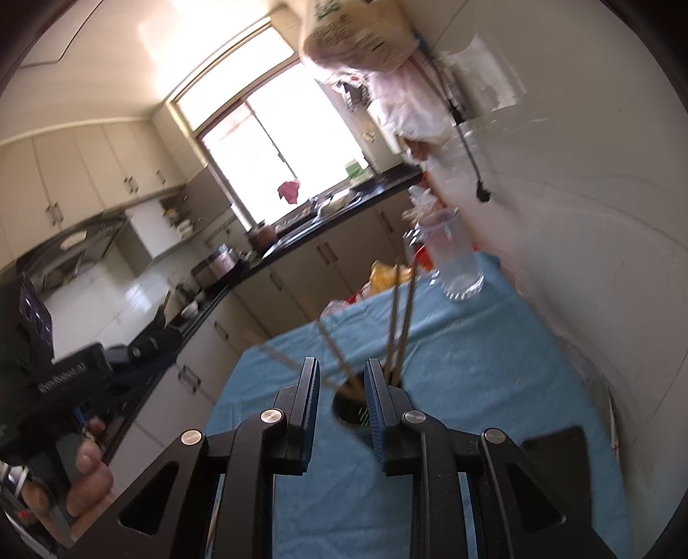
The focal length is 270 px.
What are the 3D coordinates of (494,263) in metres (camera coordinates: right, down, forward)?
(0.351, -0.077, 0.518)

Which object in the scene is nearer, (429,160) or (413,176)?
(429,160)

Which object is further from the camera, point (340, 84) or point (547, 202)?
point (340, 84)

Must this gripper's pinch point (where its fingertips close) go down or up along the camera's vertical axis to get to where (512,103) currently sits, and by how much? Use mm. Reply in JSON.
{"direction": "up", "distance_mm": 323}

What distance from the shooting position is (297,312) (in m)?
1.788

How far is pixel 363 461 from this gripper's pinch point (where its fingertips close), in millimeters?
239

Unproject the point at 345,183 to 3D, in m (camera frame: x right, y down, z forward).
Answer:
(0.047, -0.870, 1.890)

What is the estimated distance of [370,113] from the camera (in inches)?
56.49

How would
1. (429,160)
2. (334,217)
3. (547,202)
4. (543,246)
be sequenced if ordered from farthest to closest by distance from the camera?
(334,217) > (429,160) > (543,246) > (547,202)

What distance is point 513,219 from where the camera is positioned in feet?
1.580

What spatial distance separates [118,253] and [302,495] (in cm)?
203.8

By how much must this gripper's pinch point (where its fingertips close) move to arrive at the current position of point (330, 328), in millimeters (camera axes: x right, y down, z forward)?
(-20, 35, 483)

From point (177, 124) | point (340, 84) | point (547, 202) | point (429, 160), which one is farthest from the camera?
point (177, 124)

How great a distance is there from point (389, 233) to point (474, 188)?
2.706 feet

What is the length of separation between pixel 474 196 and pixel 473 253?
0.384m

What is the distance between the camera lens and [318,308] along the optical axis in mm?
1756

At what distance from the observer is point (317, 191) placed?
77.49 inches

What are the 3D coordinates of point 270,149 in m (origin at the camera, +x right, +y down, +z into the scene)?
(-0.547, -1.190, 1.833)

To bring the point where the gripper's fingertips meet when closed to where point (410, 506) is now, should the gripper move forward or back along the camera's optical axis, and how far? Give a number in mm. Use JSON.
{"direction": "forward", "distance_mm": 80}

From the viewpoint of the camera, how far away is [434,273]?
1.850 ft

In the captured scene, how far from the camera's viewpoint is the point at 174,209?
6.215ft

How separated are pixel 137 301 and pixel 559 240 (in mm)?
2170

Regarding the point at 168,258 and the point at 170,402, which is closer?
the point at 170,402

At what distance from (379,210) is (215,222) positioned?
4.823ft

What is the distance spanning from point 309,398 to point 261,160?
2222 millimetres

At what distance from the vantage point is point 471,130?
0.437 meters

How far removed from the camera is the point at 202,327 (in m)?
1.376
